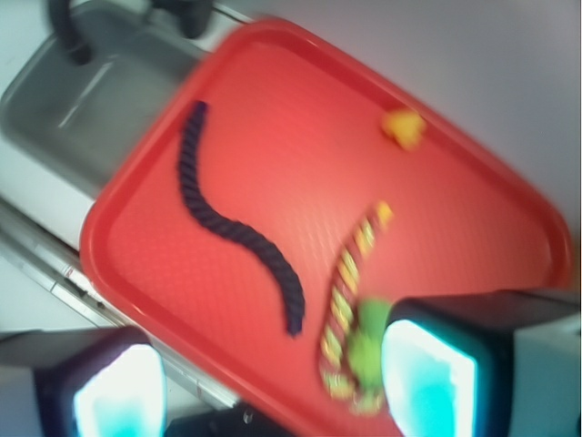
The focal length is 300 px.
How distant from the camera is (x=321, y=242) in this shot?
25.6cm

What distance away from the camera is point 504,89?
28.1cm

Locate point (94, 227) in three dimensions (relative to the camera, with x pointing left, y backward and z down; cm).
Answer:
(14.6, -23.5, 0.3)

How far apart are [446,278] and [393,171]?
0.347ft

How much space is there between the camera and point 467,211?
26.8 centimetres

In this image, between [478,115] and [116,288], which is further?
[478,115]

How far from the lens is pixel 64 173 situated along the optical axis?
0.26m

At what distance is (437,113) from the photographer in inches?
10.61

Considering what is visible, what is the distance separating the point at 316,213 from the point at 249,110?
109 mm

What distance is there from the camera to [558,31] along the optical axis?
0.30 metres

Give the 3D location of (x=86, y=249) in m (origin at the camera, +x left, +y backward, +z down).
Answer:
(0.151, -0.233, 0.022)

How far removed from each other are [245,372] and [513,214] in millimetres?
283

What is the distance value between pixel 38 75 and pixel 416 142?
1.193ft

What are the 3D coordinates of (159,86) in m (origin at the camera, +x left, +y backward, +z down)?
(0.107, -0.268, -0.124)

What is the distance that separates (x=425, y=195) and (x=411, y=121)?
0.07 meters

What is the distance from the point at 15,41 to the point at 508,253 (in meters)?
0.53

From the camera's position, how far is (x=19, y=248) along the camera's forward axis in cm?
24.5

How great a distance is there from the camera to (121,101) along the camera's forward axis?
265 mm

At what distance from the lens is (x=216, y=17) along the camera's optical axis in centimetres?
27.7
